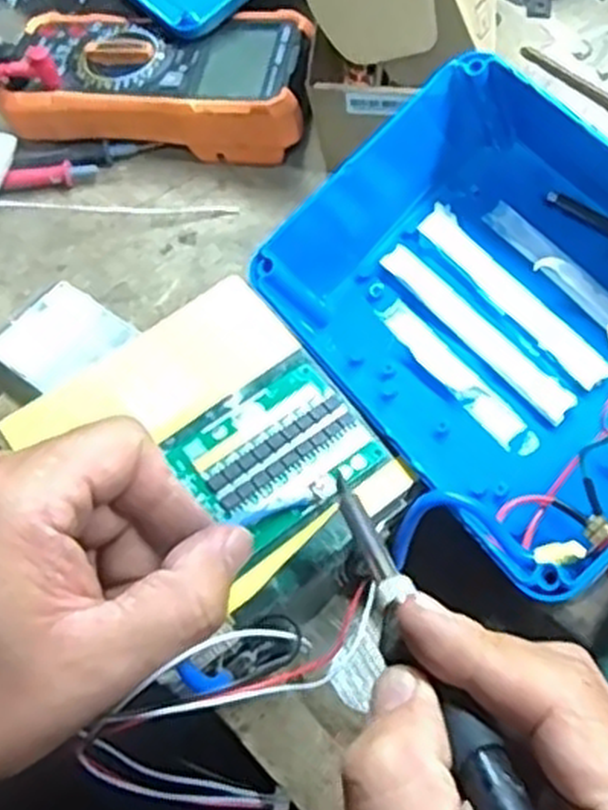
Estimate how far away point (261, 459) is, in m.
0.326
